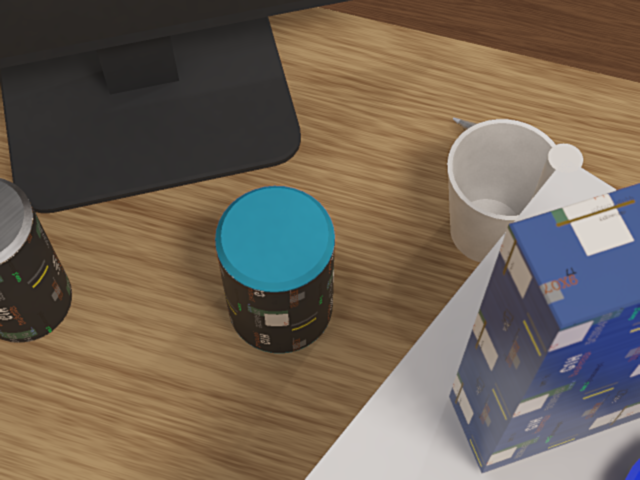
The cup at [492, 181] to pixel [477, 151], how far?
Approx. 1.6 inches.
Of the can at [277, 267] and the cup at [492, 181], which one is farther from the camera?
The cup.
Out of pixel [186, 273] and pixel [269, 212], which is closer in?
Pixel [269, 212].
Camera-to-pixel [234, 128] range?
Approx. 30.7 inches.
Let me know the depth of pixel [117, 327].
Approx. 28.1 inches.
